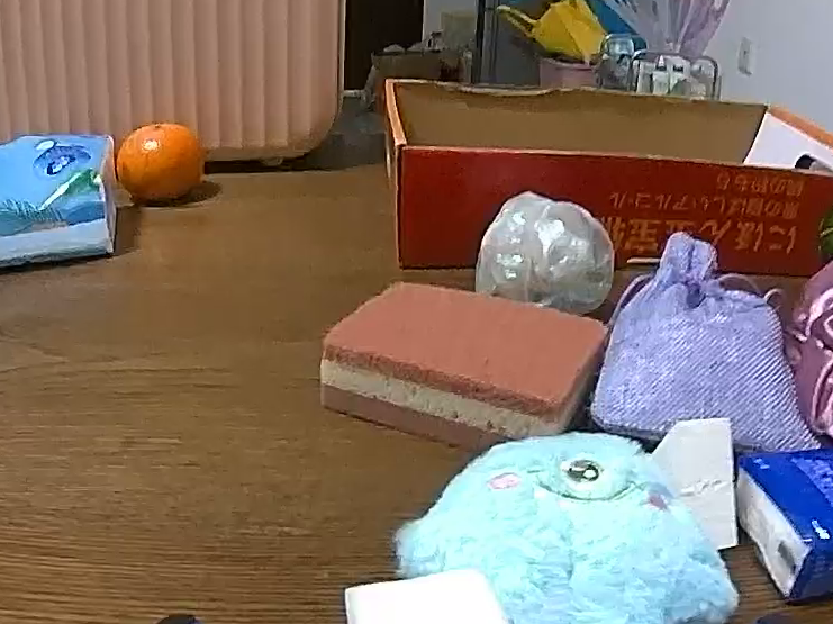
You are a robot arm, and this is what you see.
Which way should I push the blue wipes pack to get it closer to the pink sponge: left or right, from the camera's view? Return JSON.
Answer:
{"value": "right"}
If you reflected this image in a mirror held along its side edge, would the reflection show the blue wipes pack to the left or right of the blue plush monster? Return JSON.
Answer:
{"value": "right"}
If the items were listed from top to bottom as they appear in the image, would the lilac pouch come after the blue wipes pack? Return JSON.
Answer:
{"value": "yes"}
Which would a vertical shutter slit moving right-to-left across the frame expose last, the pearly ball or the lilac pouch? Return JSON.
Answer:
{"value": "the pearly ball"}
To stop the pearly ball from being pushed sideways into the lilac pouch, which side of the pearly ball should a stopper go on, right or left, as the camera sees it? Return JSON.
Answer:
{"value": "right"}
